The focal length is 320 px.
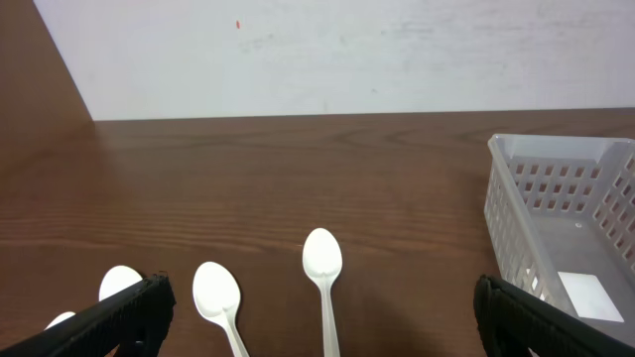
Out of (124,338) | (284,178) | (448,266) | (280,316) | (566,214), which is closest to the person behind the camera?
(124,338)

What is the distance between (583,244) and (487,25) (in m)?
0.356

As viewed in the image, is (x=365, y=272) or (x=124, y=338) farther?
(x=365, y=272)

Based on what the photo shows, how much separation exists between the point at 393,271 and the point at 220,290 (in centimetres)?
16.0

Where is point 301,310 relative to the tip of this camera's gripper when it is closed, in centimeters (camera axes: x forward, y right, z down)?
(18.1, -1.6, 8.0)

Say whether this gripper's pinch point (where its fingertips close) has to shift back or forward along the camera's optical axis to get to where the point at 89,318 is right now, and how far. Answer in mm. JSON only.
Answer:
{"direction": "back", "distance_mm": 28}

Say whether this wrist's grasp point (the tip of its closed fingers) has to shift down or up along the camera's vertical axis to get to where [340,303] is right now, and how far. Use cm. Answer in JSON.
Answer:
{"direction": "down", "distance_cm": 7.5}

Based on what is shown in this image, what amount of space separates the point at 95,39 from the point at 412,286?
65.7 cm

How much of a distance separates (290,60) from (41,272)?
0.446 m

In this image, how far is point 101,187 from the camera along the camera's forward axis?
1.494 ft

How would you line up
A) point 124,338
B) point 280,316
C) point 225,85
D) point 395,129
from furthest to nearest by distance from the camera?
point 225,85 → point 395,129 → point 280,316 → point 124,338

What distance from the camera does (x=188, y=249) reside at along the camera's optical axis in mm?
345

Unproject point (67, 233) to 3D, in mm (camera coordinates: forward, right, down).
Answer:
(378, -299, 64)

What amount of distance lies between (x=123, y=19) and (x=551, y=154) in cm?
65.7

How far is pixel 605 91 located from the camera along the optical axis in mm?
541

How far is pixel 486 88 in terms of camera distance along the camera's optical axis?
0.555 metres

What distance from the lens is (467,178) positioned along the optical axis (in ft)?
1.384

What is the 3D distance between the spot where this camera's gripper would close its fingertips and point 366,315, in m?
0.195

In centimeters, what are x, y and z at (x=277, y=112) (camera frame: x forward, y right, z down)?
(61.8, -8.2, -12.8)

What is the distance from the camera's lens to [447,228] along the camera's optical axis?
347 mm

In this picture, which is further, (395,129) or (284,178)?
(395,129)

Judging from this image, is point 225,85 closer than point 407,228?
No

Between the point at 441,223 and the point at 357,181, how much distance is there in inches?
4.74

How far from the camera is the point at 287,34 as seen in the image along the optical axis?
0.534m

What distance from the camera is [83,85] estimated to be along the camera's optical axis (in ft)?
2.045

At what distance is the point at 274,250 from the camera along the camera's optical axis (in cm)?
33.7

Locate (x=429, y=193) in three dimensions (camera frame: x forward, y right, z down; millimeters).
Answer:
(399, 135, 18)
